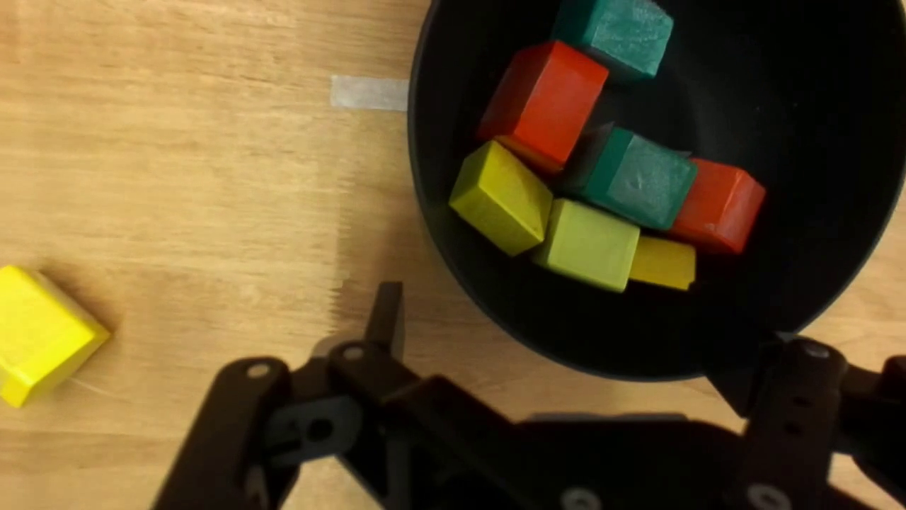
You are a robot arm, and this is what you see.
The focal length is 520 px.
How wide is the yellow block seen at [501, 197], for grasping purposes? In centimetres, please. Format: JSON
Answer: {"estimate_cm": 4.1}
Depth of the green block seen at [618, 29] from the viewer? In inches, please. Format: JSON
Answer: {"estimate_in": 7.4}
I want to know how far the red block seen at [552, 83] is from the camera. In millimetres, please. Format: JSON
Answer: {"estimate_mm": 188}
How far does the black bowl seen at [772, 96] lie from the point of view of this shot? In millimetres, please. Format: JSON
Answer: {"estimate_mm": 217}
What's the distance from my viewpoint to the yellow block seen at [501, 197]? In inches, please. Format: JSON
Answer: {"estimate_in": 7.6}
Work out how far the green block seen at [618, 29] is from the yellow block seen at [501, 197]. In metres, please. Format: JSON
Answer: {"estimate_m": 0.074}
